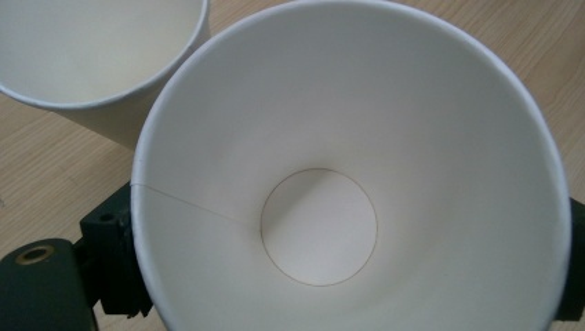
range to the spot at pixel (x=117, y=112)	9.2cm
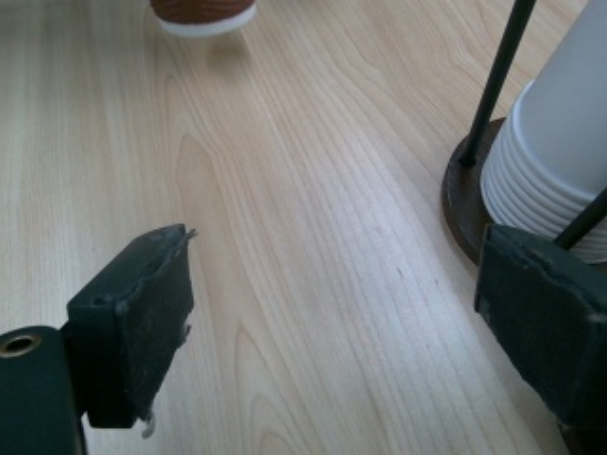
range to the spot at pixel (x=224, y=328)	19.2cm
